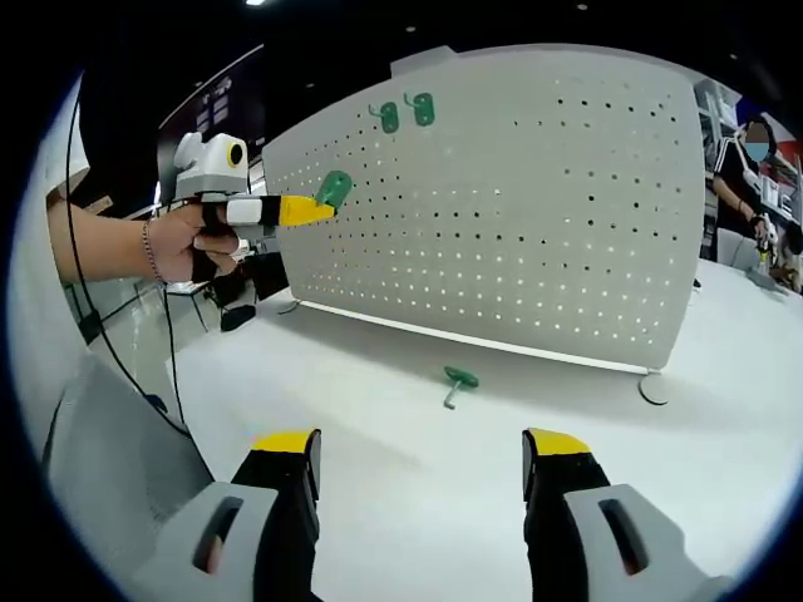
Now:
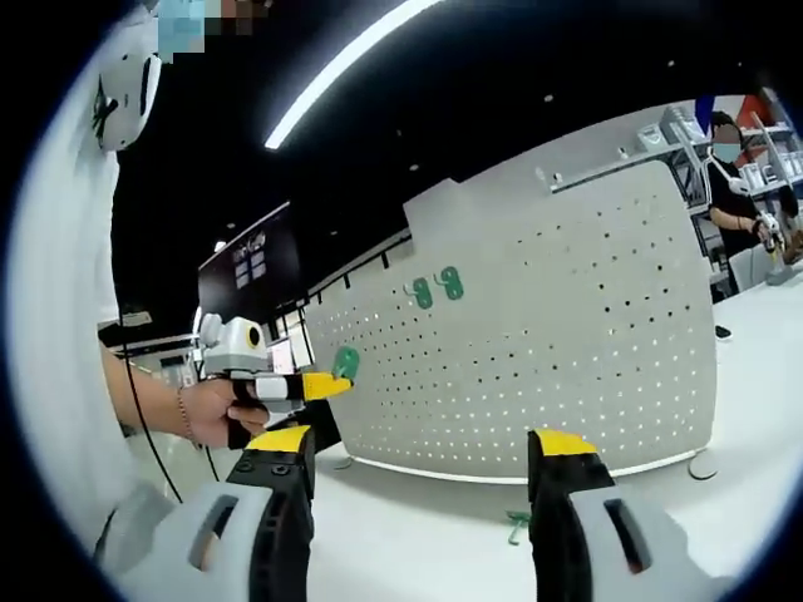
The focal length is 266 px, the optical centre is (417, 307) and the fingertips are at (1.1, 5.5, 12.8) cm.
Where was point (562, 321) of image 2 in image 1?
[538, 189]
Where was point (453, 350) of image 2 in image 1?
[415, 195]
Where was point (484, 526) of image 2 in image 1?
[421, 381]
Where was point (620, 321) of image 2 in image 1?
[601, 216]
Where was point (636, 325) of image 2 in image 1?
[617, 227]
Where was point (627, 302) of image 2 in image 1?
[614, 201]
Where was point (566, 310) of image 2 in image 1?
[545, 179]
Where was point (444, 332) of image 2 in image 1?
[407, 167]
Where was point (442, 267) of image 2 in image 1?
[416, 93]
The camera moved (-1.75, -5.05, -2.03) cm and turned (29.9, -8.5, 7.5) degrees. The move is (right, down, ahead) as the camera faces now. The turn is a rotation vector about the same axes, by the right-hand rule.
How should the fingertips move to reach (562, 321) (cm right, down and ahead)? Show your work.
In image 1: (538, 189)
Lens distortion: too large to triangulate
Depth by eye ≈ 27.2 cm
Right of the camera ≈ 16.6 cm
Down from the camera ≈ 1.6 cm
Offset = (right, down, depth) − fingertips = (16.6, 1.6, 27.2) − (1.1, 5.5, 12.8) = (15.5, -3.9, 14.4) cm
Between the fingers? no
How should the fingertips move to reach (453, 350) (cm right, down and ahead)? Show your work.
In image 1: (415, 195)
Lens distortion: too large to triangulate
Depth by eye ≈ 36.3 cm
Right of the camera = (x − centre x) × depth ÷ focal length = (453 − 417) × 36.3 ÷ 266 = 4.9 cm
Down from the camera = (y − centre y) × depth ÷ focal length = (350 − 307) × 36.3 ÷ 266 = 5.9 cm
Offset = (right, down, depth) − fingertips = (4.9, 5.9, 36.3) − (1.1, 5.5, 12.8) = (3.8, 0.4, 23.5) cm
Between the fingers? no
